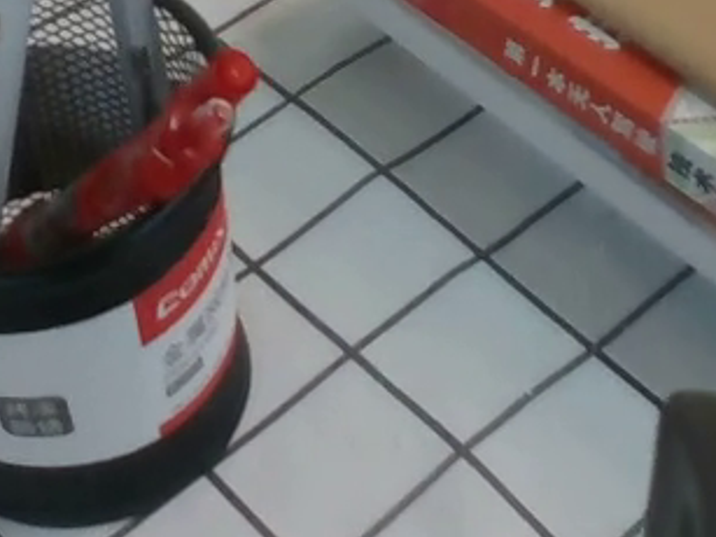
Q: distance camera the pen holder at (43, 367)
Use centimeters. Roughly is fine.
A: 28 centimeters
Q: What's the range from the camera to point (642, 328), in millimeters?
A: 366 millimeters
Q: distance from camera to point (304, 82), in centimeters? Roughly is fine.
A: 42 centimeters
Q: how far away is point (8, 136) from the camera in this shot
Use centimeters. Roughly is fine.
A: 30 centimeters
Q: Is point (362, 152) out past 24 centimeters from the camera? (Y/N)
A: Y
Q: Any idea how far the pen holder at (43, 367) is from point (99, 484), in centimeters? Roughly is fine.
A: 5 centimeters
